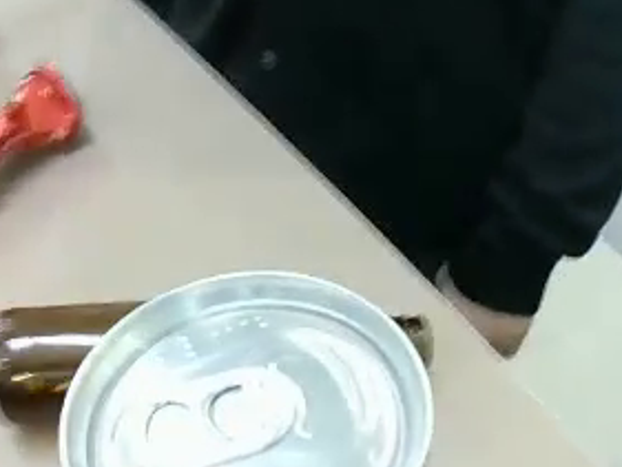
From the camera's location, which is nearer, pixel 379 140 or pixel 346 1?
pixel 346 1

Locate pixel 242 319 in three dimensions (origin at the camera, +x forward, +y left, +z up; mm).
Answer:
(112, 10, -12)

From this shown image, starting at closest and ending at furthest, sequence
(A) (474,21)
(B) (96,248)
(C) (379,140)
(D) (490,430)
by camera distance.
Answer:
(D) (490,430)
(B) (96,248)
(A) (474,21)
(C) (379,140)

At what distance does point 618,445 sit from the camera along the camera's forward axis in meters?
1.384

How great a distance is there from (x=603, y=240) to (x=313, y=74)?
1.429 metres

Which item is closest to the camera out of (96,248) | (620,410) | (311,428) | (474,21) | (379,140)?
(311,428)

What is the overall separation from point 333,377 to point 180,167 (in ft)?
1.296

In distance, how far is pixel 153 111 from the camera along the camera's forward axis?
530 millimetres

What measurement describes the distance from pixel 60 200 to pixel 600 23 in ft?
1.149

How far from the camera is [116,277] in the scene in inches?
16.35

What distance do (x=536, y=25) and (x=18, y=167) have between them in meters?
0.356

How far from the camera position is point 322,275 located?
0.422 metres

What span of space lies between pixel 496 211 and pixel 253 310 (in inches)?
19.32

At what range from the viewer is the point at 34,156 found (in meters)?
0.492

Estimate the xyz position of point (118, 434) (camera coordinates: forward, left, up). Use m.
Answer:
(0.100, 0.025, -0.026)

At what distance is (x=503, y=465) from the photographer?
0.340 metres

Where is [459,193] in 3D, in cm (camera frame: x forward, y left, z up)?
(61.6, -11.6, 3.1)

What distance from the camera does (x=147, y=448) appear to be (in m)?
0.098

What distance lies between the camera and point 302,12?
0.557m

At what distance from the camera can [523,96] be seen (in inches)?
21.71

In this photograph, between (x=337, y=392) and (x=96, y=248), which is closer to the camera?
(x=337, y=392)

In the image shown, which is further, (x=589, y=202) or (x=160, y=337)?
(x=589, y=202)
